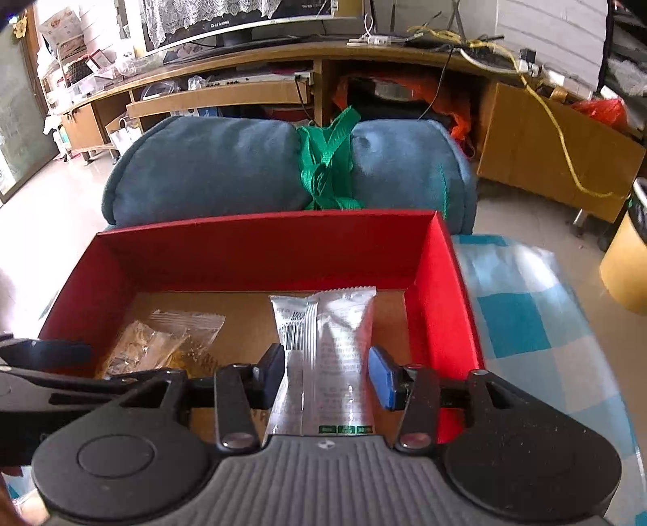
<question>I want to know how far point (165,132) is from the camera. Answer in cm.</question>
<answer>24.9 centimetres from the camera.</answer>
<question>Say how far point (499,283) is from point (430,131). Answer in cm.</question>
<answer>I'd say 17.9 centimetres.</answer>
<question>At what distance from the camera does point (232,97) appear? Answer in cm.</question>
<answer>I'd say 62.8 centimetres.</answer>
<question>Is the camera more than 30 centimetres away from point (407,308)? Reply YES or NO.</question>
<answer>NO</answer>
<question>Does the gap between the lens and point (523,349) exceed 13 centimetres? Reply YES or NO.</question>
<answer>YES</answer>
